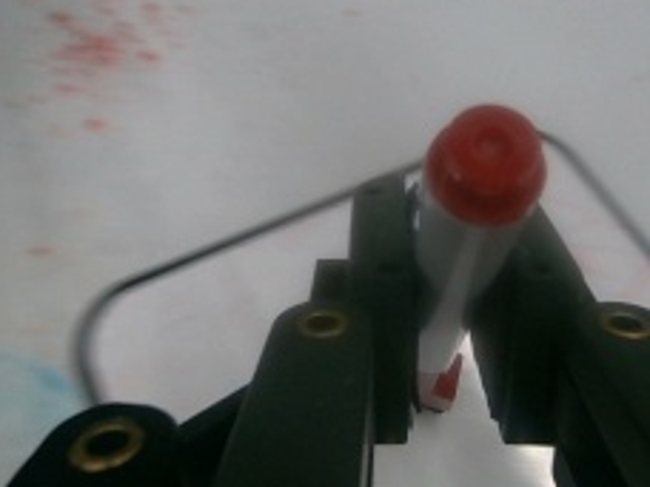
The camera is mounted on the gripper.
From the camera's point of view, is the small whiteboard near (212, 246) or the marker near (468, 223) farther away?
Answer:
I think the small whiteboard.
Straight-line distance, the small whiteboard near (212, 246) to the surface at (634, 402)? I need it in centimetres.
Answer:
13.9 cm or so.
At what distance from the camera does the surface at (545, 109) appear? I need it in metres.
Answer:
The surface at (545, 109) sits about 0.214 m away.
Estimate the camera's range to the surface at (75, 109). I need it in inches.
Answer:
The depth is 8.0 in.
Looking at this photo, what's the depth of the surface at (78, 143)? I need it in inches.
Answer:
Estimated at 7.8 in.
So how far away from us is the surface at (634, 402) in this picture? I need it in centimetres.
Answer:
It's 5.9 cm away.
